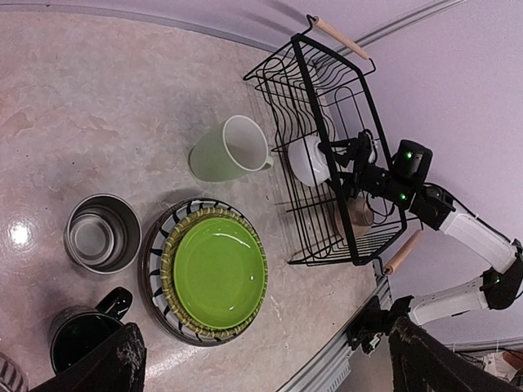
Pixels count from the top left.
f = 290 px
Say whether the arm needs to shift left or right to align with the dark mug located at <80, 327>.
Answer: left
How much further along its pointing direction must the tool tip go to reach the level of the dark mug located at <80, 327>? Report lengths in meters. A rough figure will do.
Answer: 0.07 m
